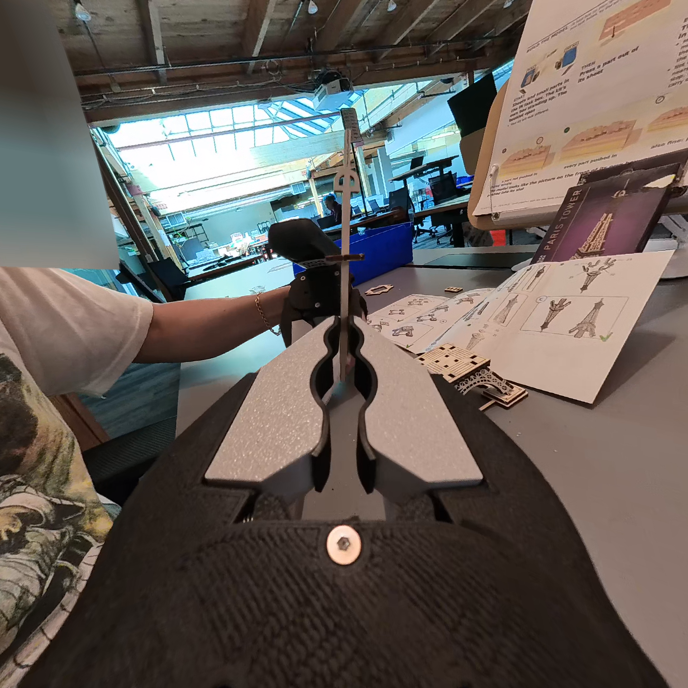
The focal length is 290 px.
<question>Which is closest to the camera between the spot at pixel (x=587, y=42) and the spot at pixel (x=109, y=585)?</question>
<answer>The spot at pixel (x=109, y=585).</answer>
<question>depth of the spot at pixel (x=44, y=299)</question>
<answer>31 cm.</answer>
<question>Work out how far the spot at pixel (x=207, y=23) is from the camera's viewpoint.</question>
<answer>356 cm.</answer>
<question>Is the spot at pixel (x=620, y=303) further away from the camera than the spot at pixel (x=596, y=136)?</question>
<answer>Nope.</answer>
